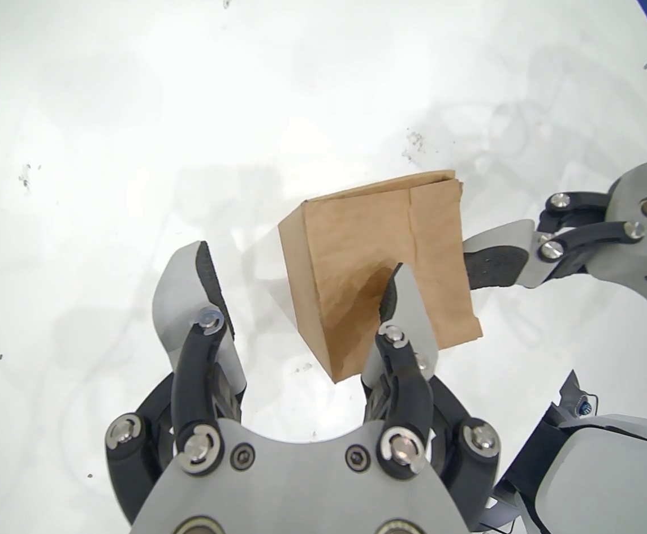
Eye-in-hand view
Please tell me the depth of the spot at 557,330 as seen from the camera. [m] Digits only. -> 0.272
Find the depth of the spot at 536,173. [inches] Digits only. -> 10.0
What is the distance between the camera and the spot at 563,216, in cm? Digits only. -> 14.3
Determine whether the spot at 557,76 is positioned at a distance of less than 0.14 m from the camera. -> nope
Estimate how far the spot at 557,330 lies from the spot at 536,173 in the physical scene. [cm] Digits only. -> 15.3
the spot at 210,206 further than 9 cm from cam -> yep
